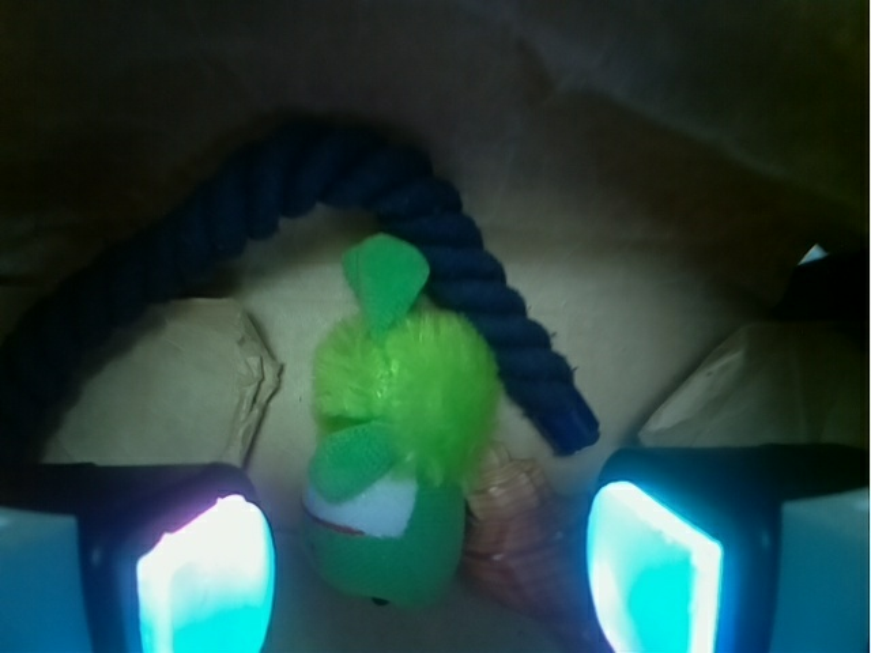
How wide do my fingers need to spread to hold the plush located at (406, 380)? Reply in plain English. Probably around 3.6 centimetres.
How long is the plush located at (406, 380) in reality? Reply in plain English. 5.7 centimetres.
